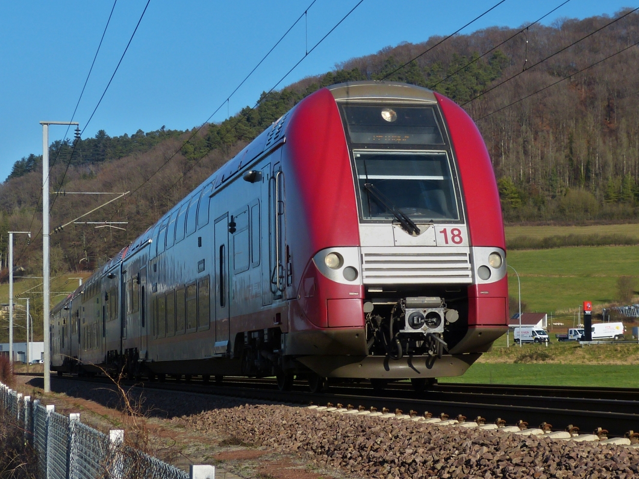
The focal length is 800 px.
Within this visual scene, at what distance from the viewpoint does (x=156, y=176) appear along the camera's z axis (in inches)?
2175

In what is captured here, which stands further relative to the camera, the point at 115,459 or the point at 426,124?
the point at 426,124

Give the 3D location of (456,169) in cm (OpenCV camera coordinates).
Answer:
(184, -94, 1080)

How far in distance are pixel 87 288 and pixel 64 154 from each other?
12881mm

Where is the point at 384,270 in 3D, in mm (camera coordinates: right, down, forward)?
(807, 385, 9955)

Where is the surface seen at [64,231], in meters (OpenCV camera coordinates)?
(-14.70, -0.47, 46.24)

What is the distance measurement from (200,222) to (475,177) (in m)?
6.58

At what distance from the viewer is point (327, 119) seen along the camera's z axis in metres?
10.9

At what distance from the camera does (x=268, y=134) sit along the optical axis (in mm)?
12334

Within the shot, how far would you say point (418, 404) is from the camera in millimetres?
10183

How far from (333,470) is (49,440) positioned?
2.75 metres

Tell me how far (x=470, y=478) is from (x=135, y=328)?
56.3 ft

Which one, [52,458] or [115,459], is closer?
[115,459]

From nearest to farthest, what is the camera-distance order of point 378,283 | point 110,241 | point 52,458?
point 52,458, point 378,283, point 110,241

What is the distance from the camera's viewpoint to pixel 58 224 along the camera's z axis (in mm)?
45274

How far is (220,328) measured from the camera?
13855mm

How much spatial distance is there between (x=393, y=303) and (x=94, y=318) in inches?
873

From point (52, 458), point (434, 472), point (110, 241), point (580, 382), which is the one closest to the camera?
point (434, 472)

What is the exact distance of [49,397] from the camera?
70.5 ft

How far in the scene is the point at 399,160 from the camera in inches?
426

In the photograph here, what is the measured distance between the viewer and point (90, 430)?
5633 mm

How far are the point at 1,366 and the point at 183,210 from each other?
13068 millimetres

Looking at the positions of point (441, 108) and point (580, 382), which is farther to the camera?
point (580, 382)
